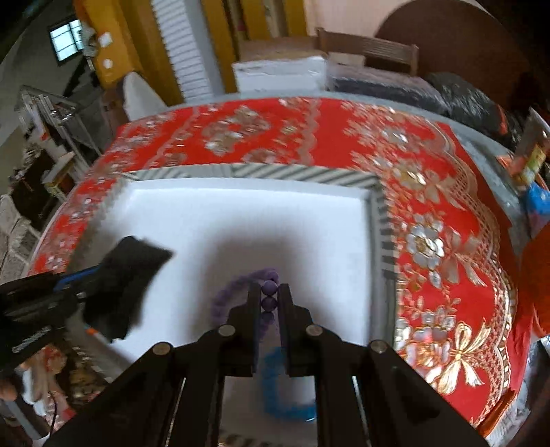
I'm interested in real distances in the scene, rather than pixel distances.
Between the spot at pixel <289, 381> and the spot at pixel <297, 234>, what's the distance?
That's roughly 12.5 centimetres.
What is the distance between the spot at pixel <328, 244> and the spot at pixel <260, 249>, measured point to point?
~6.0 centimetres
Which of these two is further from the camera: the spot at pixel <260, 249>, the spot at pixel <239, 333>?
It would be the spot at pixel <260, 249>.
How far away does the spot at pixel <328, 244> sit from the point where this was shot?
Around 17.9 centimetres.
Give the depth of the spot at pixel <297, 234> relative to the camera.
About 19.0 centimetres.
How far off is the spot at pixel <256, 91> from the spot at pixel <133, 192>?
Best guess: 42.4 centimetres.
